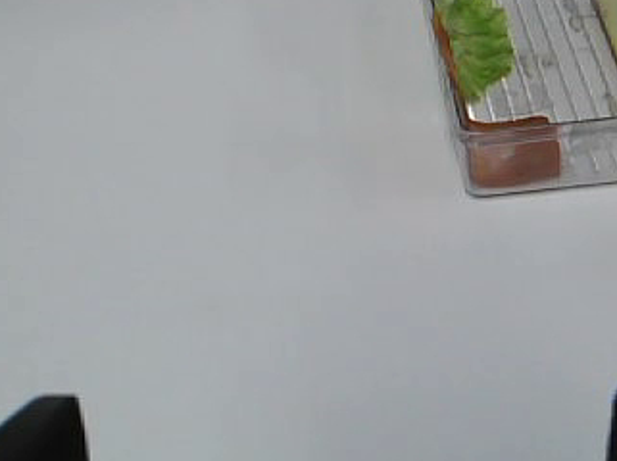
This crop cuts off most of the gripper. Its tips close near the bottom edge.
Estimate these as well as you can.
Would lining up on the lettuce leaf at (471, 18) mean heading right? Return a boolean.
true
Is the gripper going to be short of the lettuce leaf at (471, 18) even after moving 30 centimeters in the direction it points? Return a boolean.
true
